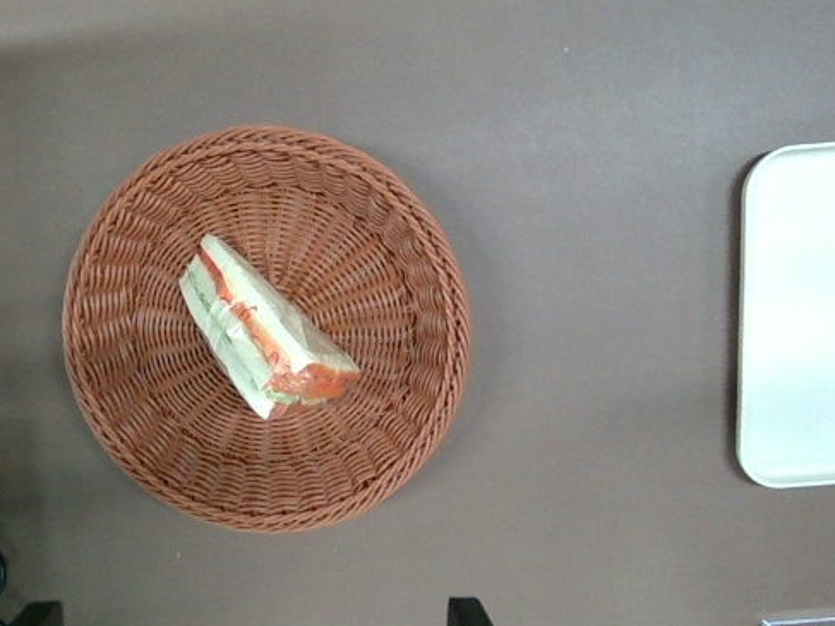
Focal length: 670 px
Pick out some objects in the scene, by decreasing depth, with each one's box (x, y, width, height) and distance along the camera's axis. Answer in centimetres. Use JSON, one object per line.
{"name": "brown wicker basket", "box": [63, 127, 407, 405], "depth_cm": 50.2}
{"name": "wrapped sandwich", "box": [180, 235, 180, 183], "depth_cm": 41.2}

